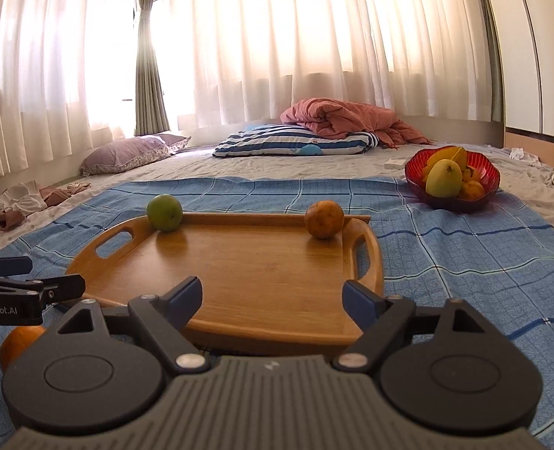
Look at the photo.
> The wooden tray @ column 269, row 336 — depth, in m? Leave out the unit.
0.188
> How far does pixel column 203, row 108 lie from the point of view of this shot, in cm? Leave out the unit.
164.1
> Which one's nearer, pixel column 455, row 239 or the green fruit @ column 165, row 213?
pixel column 455, row 239
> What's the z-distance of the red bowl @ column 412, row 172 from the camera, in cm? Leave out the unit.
54.9
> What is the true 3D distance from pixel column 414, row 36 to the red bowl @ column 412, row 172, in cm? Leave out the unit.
130.2
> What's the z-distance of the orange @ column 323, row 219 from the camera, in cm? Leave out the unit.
34.4
